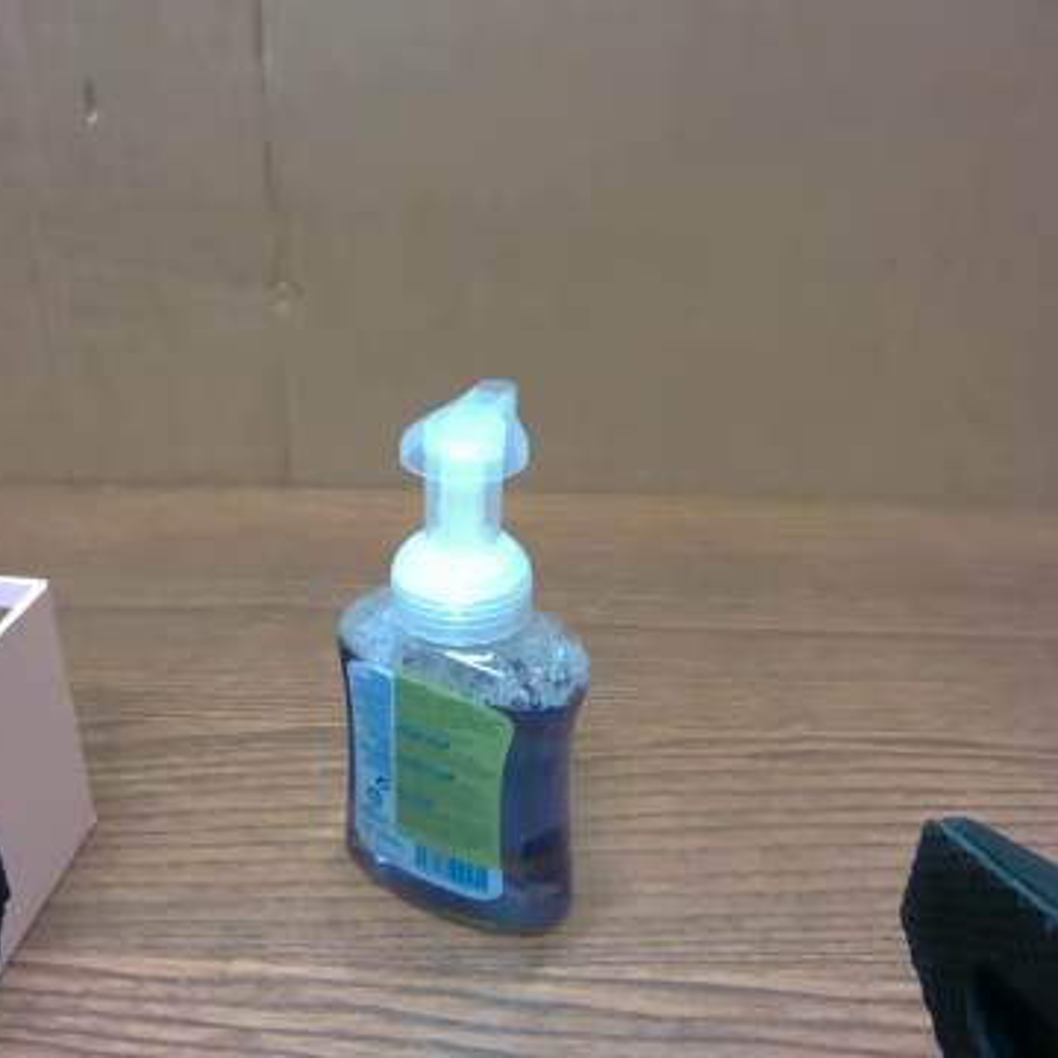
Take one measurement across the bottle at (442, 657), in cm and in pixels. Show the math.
True size: about 7.4 cm
Endpoints: (343, 662), (583, 652)
Size in pixels = sqrt((583 - 343)^2 + (662 - 652)^2) = 240 px
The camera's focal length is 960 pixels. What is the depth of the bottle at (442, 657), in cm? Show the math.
Distance = focal length * true size / size in pixels = 960 * 7.4 / 240 = 29.6 cm
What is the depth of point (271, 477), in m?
0.64
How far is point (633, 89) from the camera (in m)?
0.53
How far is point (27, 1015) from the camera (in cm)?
28.3
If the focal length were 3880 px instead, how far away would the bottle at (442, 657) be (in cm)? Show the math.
Distance = focal length * true size / size in pixels = 3880 * 7.4 / 240 = 119.6 cm
